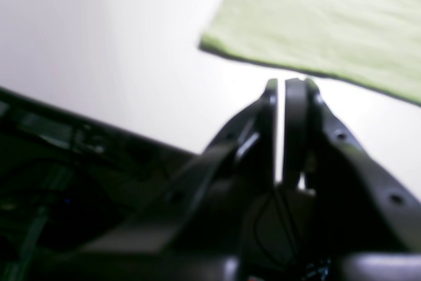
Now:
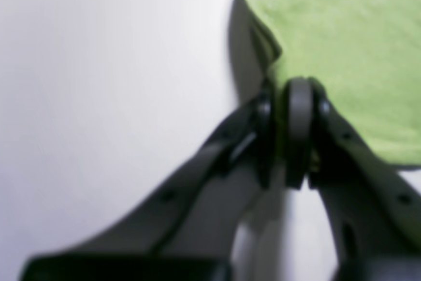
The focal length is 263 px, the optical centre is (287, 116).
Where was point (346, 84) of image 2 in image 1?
[277, 36]
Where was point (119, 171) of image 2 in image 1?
[163, 61]
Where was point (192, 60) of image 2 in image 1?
[202, 24]
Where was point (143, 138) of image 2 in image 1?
[176, 50]
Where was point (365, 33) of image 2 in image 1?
[288, 18]
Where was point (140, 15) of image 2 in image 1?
[183, 8]
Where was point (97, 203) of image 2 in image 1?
[151, 73]
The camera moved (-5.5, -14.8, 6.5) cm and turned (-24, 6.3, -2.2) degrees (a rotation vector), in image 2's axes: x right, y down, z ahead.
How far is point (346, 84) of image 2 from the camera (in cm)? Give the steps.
Same point in image 1: (277, 36)
Lens distortion: small
Without the rotation = (277, 36) rotated by (24, -6.3, 2.2) degrees = (247, -115)
Shift in y = -115 - 84 = -199 px
Pixels from centre = -115 - 116 = -231 px
Depth = (focal length * move down - pixels from centre * move ahead) / shift = (263 * (-14.8) - (-231) * 6.5) / (-199) = (-3892.4 - (-1501.5)) / (-199) = -2390.9 / (-199) = 12.0 cm
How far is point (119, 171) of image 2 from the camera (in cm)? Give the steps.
Same point in image 1: (163, 61)
Lens distortion: small
Without the rotation = (163, 61) rotated by (24, -6.3, 2.2) degrees = (97, -91)
Shift in y = -91 - 171 = -262 px
Pixels from centre = -91 - 116 = -207 px
Depth = (focal length * move down - pixels from centre * move ahead) / shift = (263 * (-14.8) - (-207) * 6.5) / (-262) = (-3892.4 - (-1345.5)) / (-262) = -2546.9 / (-262) = 9.7 cm
